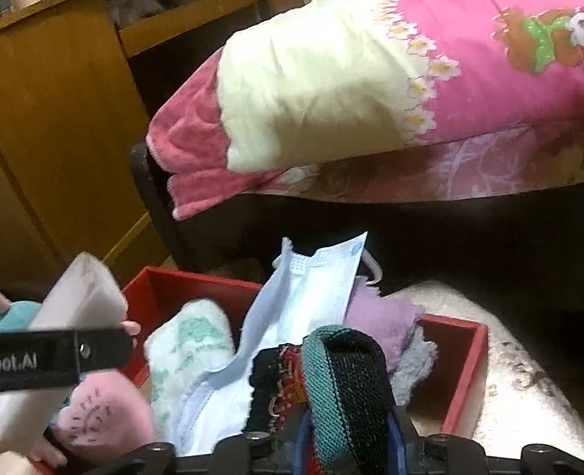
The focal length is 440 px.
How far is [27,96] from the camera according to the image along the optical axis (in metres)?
0.65

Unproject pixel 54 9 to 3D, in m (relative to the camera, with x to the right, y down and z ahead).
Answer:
(-0.439, -0.431, 0.661)

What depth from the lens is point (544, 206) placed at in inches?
13.03

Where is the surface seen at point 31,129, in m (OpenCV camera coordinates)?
(-0.450, -0.201, 0.665)

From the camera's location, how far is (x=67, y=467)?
244 mm

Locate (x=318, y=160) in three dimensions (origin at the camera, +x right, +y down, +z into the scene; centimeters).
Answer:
(2.1, -6.3, 36.1)

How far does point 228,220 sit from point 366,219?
0.472ft

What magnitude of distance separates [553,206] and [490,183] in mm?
60

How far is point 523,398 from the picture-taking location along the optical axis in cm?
23.8

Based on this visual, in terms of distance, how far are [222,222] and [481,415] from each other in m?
0.31

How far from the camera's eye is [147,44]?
88.5cm

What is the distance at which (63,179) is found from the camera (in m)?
0.74

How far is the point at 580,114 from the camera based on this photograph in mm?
272

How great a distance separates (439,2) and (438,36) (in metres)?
0.06

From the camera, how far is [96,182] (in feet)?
2.64

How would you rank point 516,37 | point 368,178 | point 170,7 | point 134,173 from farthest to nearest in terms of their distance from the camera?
point 170,7 > point 134,173 > point 368,178 > point 516,37

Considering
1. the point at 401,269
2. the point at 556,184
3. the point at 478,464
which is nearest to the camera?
the point at 478,464

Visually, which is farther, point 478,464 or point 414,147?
point 414,147

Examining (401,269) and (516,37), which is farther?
(401,269)

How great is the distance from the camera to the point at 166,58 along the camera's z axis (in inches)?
45.65

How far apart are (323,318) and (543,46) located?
0.797ft

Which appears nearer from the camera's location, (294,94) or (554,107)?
(554,107)

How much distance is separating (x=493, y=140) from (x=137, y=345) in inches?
12.99
